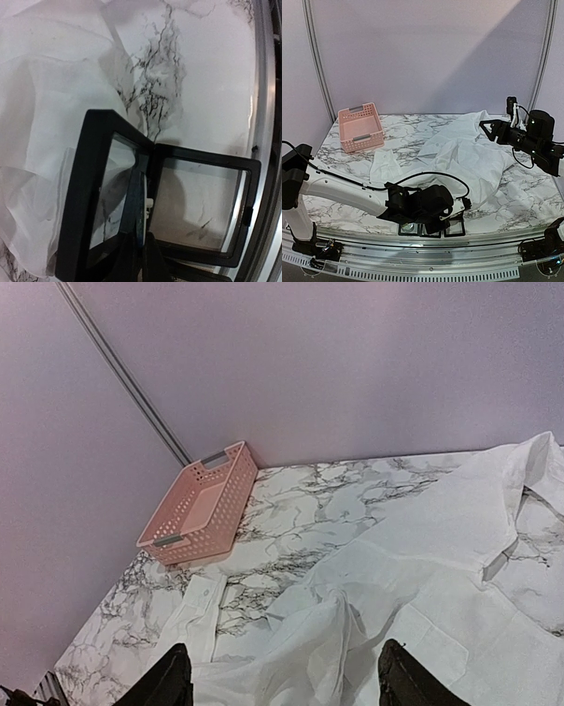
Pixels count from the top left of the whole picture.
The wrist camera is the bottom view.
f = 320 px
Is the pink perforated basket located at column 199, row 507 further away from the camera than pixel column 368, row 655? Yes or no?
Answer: yes
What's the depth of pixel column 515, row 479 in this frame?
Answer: 334 mm or so.
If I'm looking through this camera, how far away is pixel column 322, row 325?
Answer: Looks like 451 mm.
